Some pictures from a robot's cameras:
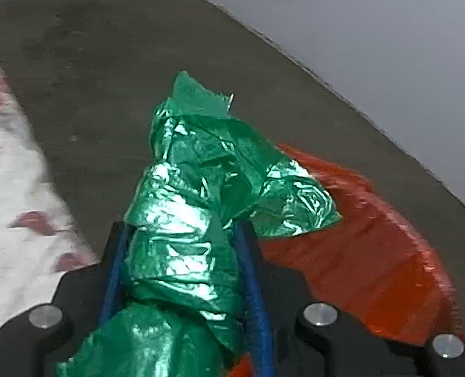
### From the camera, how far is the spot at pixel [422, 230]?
The estimated depth of the spot at pixel [422, 230] from the camera is 1.22 m.

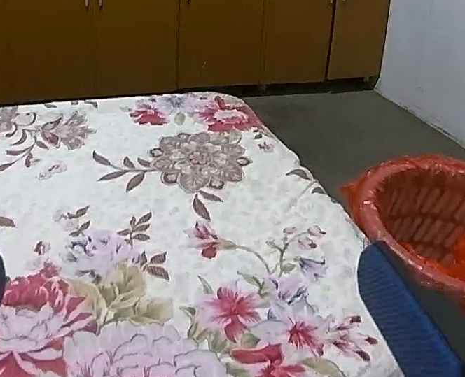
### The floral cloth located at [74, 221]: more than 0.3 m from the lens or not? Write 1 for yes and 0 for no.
1

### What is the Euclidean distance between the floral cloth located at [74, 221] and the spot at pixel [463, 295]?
Measured in 3D, the distance from the floral cloth located at [74, 221] to the spot at pixel [463, 295] is 0.39 m.

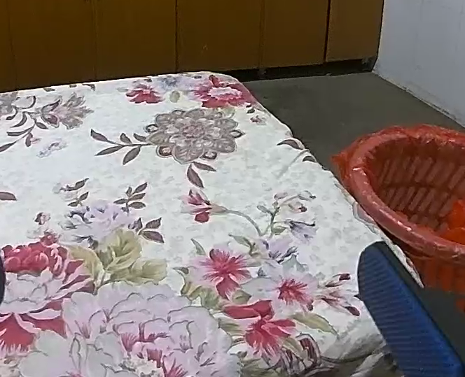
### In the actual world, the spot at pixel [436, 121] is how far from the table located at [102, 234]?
The spot at pixel [436, 121] and the table located at [102, 234] are 1.82 m apart.

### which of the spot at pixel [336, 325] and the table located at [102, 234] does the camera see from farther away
Of the spot at pixel [336, 325] and the table located at [102, 234], the more remote from the camera is the table located at [102, 234].

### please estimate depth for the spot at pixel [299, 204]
The spot at pixel [299, 204] sits 0.43 m from the camera.

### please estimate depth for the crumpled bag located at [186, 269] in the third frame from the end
From where the picture was taken, the crumpled bag located at [186, 269] in the third frame from the end is about 0.10 m away.

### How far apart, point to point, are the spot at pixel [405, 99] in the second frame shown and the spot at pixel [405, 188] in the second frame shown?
The distance separating the spot at pixel [405, 99] in the second frame shown and the spot at pixel [405, 188] in the second frame shown is roughly 1.77 m.

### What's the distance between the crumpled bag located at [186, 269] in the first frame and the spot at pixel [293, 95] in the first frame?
Between the crumpled bag located at [186, 269] in the first frame and the spot at pixel [293, 95] in the first frame, the distance is 1.50 m.

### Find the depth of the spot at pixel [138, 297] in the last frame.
The spot at pixel [138, 297] in the last frame sits 0.32 m from the camera.

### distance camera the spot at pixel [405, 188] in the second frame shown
The distance between the lens and the spot at pixel [405, 188] in the second frame shown is 0.57 m.

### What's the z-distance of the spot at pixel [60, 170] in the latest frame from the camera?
The spot at pixel [60, 170] in the latest frame sits 0.47 m from the camera.

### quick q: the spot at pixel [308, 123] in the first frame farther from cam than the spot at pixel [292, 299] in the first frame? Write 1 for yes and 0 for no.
1

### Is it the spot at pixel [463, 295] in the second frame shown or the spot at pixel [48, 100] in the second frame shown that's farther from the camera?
For the spot at pixel [463, 295] in the second frame shown versus the spot at pixel [48, 100] in the second frame shown, the deeper object is the spot at pixel [48, 100] in the second frame shown.

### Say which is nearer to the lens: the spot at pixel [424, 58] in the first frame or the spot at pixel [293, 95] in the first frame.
Between the spot at pixel [424, 58] in the first frame and the spot at pixel [293, 95] in the first frame, the one that comes first in depth is the spot at pixel [424, 58] in the first frame.

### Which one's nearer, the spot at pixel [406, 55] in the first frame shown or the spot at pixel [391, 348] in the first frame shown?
Of the spot at pixel [406, 55] in the first frame shown and the spot at pixel [391, 348] in the first frame shown, the one in front from the camera's view is the spot at pixel [391, 348] in the first frame shown.

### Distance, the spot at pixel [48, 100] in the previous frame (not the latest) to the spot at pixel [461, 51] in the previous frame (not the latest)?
In the real scene, the spot at pixel [48, 100] in the previous frame (not the latest) and the spot at pixel [461, 51] in the previous frame (not the latest) are separated by 1.90 m, point to point.

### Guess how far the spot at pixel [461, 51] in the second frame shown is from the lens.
Looking through the camera, the spot at pixel [461, 51] in the second frame shown is about 1.70 m away.

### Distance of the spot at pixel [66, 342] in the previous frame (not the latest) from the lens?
The estimated depth of the spot at pixel [66, 342] in the previous frame (not the latest) from the camera is 0.29 m.

